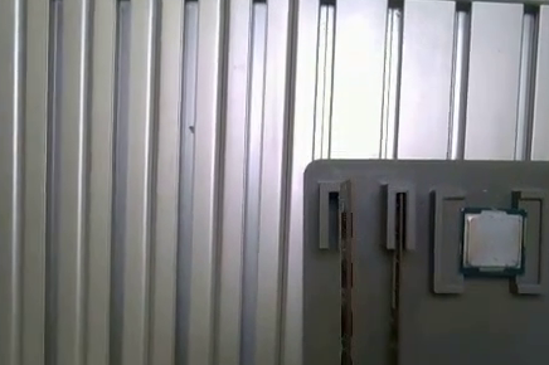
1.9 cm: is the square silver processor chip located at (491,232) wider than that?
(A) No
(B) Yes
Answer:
B
